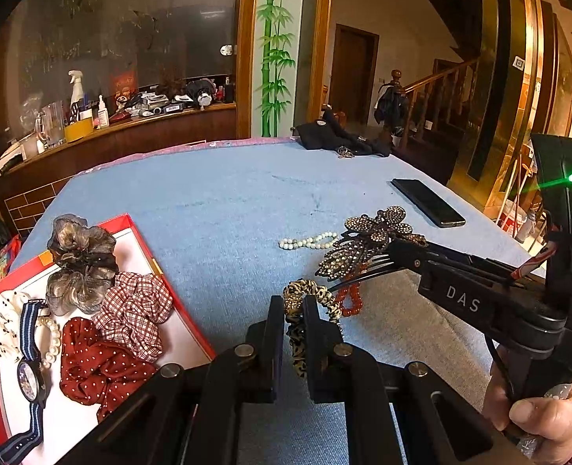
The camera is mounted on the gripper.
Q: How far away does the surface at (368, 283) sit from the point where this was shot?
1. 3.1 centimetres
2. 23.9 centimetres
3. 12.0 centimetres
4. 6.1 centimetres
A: 2
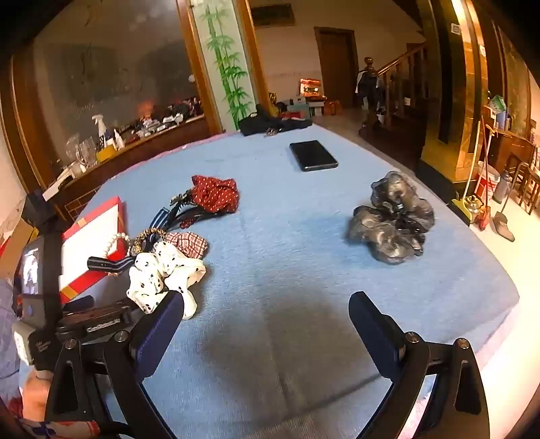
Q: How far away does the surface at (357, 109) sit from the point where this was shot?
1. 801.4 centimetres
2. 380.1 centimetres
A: 2
